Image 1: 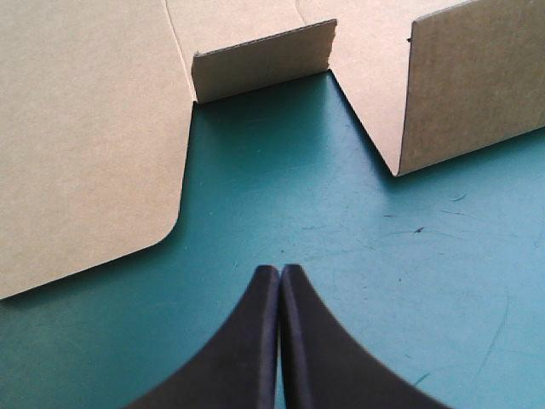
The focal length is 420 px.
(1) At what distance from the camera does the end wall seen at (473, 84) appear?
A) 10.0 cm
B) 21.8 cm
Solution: B) 21.8 cm
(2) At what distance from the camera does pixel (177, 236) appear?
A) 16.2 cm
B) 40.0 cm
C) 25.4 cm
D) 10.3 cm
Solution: C) 25.4 cm
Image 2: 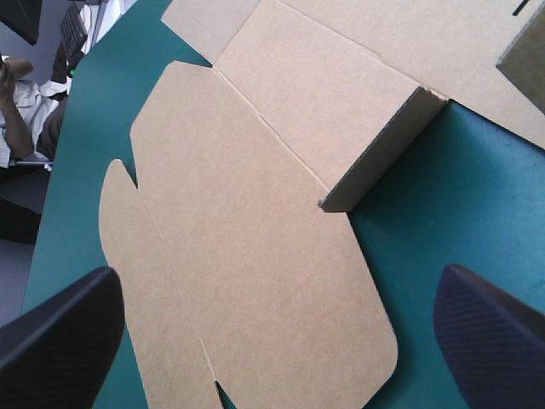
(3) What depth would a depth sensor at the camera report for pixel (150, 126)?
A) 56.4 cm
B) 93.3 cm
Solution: A) 56.4 cm
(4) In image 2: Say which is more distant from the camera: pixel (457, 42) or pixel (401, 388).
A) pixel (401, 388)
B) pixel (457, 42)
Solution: B) pixel (457, 42)
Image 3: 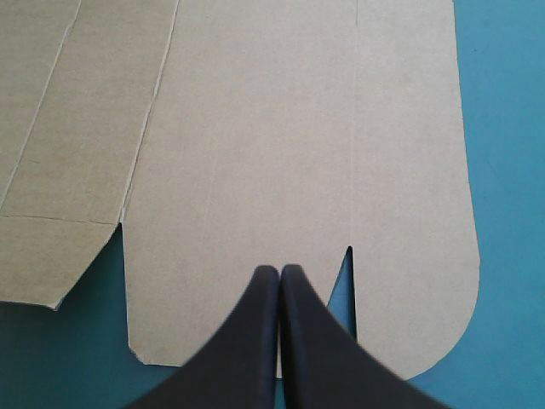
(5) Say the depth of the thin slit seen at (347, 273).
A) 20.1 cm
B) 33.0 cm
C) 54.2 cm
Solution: B) 33.0 cm
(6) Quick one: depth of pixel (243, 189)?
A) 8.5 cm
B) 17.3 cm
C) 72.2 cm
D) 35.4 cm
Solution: D) 35.4 cm
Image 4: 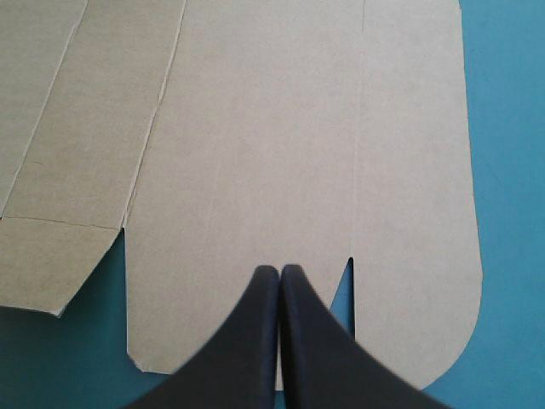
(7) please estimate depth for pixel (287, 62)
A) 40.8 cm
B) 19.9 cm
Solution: A) 40.8 cm
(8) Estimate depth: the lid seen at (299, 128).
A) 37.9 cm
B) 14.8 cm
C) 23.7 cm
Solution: A) 37.9 cm
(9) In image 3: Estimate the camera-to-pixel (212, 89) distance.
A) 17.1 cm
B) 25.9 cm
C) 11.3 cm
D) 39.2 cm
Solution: D) 39.2 cm
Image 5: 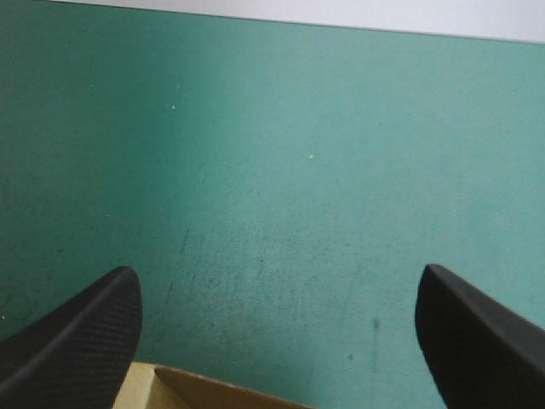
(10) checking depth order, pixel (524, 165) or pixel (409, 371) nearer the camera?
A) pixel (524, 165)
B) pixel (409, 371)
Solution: B) pixel (409, 371)
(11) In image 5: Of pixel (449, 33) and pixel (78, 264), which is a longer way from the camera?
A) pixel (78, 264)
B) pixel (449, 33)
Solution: B) pixel (449, 33)
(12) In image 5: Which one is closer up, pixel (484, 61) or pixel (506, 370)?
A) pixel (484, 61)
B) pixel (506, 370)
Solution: B) pixel (506, 370)
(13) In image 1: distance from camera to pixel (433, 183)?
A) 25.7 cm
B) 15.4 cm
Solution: A) 25.7 cm
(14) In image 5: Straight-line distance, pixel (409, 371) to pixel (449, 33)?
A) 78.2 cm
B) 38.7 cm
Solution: B) 38.7 cm
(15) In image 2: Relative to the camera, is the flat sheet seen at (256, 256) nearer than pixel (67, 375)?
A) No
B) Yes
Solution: A) No
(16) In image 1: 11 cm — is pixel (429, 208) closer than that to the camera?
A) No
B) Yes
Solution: A) No
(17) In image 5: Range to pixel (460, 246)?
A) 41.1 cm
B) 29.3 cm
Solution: A) 41.1 cm
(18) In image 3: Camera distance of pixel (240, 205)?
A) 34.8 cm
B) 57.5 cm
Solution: A) 34.8 cm
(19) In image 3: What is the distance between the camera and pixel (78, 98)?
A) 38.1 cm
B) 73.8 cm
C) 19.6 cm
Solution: A) 38.1 cm
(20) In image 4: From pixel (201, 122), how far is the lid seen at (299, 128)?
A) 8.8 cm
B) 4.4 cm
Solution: A) 8.8 cm
